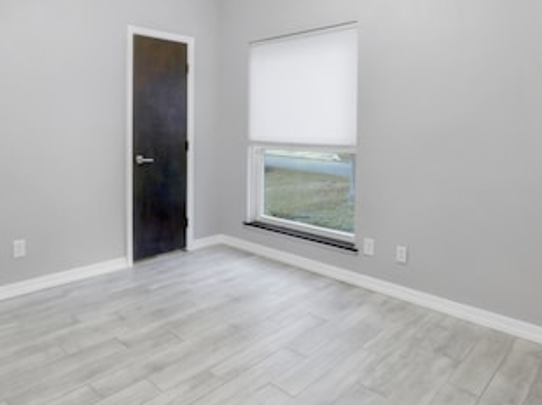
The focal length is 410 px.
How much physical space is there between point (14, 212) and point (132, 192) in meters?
0.95

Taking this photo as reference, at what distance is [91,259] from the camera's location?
3.37m

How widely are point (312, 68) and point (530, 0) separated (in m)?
1.55

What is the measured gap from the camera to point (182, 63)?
3760 mm

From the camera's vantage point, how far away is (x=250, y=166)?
4.10 meters

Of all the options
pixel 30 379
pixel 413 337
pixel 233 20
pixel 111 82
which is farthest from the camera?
pixel 233 20

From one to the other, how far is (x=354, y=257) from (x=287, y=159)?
3.55ft

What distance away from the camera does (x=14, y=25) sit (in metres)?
2.59

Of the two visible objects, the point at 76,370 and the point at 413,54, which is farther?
the point at 413,54

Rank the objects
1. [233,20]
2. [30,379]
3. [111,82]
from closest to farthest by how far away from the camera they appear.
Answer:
[30,379], [111,82], [233,20]

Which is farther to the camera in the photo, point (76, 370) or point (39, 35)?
point (39, 35)

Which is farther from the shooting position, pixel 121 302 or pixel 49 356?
pixel 121 302

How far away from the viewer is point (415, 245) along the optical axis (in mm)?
3136

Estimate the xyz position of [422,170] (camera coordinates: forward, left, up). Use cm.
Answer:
(303, -102, 26)

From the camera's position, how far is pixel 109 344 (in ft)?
7.87

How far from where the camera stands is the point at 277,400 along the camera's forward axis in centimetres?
205

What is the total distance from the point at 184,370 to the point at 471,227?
6.52 ft

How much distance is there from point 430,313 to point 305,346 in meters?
1.01

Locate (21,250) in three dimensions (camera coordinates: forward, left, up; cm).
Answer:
(291, 185, -33)

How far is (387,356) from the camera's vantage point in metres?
2.48

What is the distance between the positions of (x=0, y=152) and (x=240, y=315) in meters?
2.01

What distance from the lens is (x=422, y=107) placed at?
294 cm

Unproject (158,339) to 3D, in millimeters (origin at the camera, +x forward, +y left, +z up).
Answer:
(2490, 685, -773)
